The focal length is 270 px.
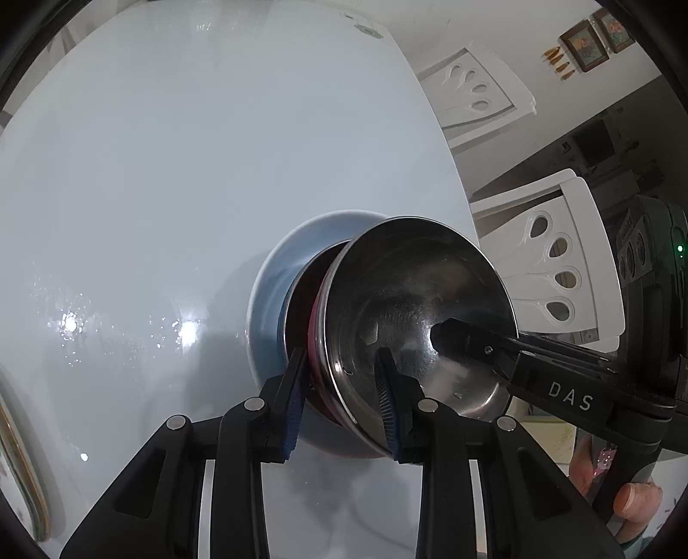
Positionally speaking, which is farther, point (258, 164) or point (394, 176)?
point (394, 176)

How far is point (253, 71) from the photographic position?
0.222 m

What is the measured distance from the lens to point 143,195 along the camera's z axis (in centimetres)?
14.6

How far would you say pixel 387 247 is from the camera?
136 millimetres

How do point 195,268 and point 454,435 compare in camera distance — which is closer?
point 454,435

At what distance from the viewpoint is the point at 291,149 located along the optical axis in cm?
21.2

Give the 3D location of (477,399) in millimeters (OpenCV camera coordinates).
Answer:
(80, 64, 134)

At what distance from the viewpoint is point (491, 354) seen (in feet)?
0.426

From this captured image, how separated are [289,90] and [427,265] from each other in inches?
9.94

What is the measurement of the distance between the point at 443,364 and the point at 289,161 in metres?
0.198

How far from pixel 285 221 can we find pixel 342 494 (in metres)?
0.209

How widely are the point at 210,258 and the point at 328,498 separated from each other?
0.188 metres

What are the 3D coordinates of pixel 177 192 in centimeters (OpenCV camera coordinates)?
(-12.0, -7.3, 15.9)

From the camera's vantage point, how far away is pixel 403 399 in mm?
83

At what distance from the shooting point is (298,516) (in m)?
0.137

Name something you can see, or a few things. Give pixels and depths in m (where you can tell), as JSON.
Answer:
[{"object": "red outer wall", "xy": [313, 337]}, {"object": "blue bowl", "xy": [280, 275], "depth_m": 0.153}]

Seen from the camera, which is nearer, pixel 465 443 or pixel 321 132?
pixel 465 443

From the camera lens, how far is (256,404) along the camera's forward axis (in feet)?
0.251
